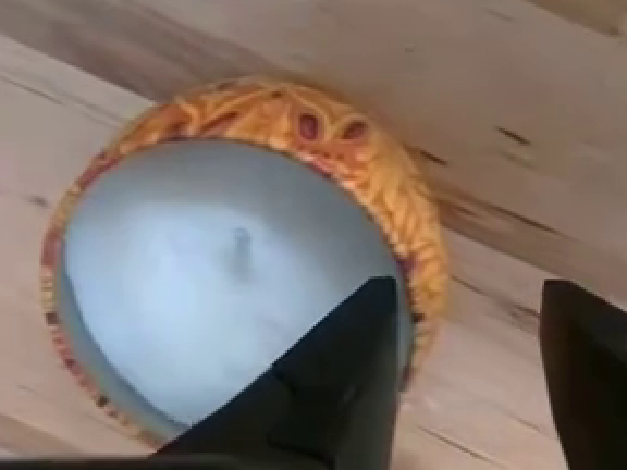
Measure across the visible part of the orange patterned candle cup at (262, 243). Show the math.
Real span: about 6.1 cm
Opposite edges: (44, 303), (430, 197)
Span in pixels = sqrt((430 - 44)^2 + (303 - 197)^2) = 400 px
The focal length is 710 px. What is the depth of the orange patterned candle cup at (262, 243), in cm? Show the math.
Depth = focal length * real span / span in pixels = 710 * 6.1 / 400 = 10.8 cm
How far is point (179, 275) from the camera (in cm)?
10.8
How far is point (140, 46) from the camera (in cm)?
13.0
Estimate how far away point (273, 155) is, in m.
0.099
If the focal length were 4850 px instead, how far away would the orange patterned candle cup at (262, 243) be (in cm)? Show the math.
Depth = focal length * real span / span in pixels = 4850 * 6.1 / 400 = 74.0 cm
